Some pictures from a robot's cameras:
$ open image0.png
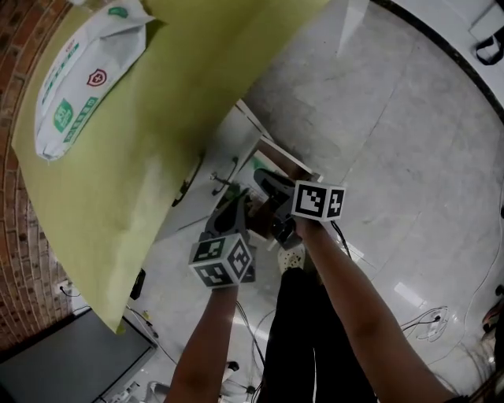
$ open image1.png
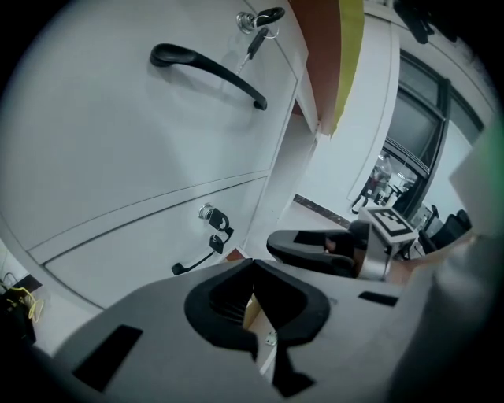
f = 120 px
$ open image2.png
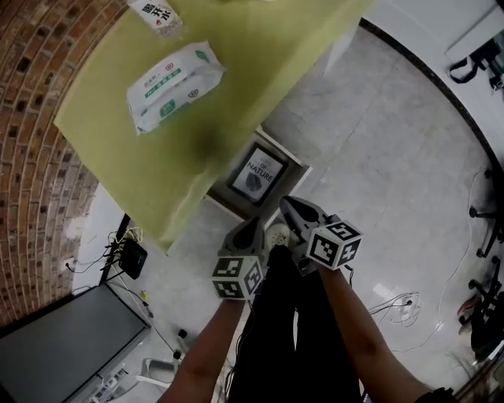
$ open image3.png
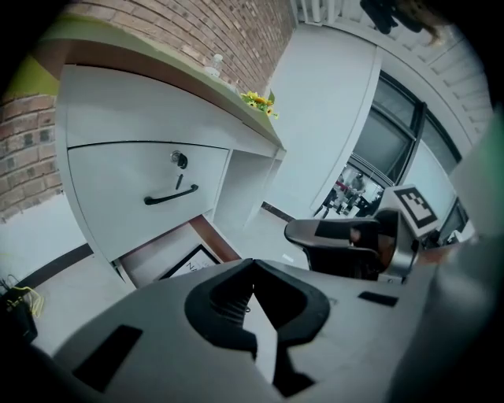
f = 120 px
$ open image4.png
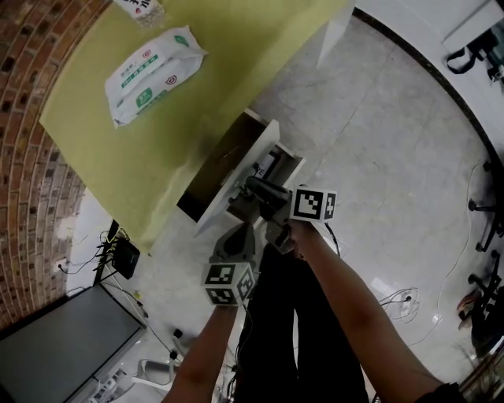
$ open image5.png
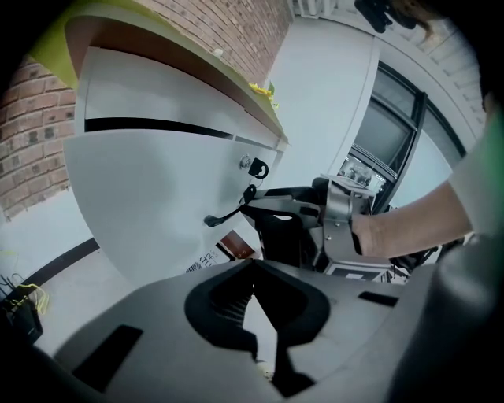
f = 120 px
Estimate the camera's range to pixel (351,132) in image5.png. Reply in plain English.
The distance between the camera and pixel (351,132) in image5.png comes out to 91.7 cm.

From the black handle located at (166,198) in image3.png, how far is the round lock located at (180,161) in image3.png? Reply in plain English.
distance from the black handle located at (166,198) in image3.png to the round lock located at (180,161) in image3.png is roughly 6.9 cm

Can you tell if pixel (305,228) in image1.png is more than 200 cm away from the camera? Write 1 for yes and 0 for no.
0

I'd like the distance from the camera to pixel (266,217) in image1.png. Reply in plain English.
Looking through the camera, pixel (266,217) in image1.png is about 89.7 cm away.

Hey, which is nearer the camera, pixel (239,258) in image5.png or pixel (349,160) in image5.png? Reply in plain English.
Checking pixel (239,258) in image5.png against pixel (349,160) in image5.png, the one with less depth is pixel (239,258) in image5.png.

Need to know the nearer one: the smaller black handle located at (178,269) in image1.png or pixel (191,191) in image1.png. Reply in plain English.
Of the smaller black handle located at (178,269) in image1.png and pixel (191,191) in image1.png, the lower depth value goes to pixel (191,191) in image1.png.

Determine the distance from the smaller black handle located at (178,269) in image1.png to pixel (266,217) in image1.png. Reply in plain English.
distance from the smaller black handle located at (178,269) in image1.png to pixel (266,217) in image1.png is roughly 80.3 cm

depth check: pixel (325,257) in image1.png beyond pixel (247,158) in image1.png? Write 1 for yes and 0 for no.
0

